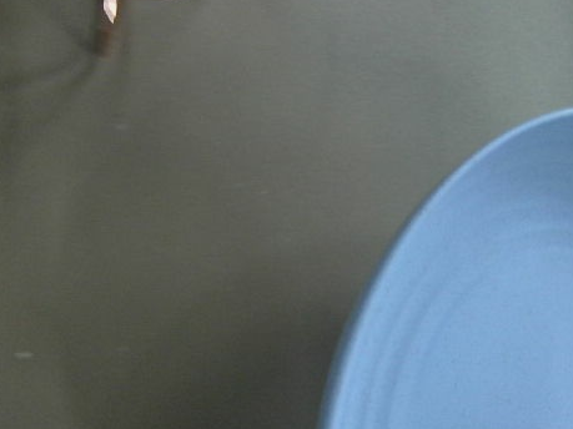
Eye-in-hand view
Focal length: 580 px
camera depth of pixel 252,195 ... 0.235 meters.
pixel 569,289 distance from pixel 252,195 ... 0.124 meters.
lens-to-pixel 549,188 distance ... 0.205 meters.
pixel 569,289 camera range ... 0.216 meters.
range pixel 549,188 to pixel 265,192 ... 0.106 meters.
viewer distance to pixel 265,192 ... 0.237 meters.
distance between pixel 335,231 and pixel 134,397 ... 0.103 meters.
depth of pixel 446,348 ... 0.193 meters.
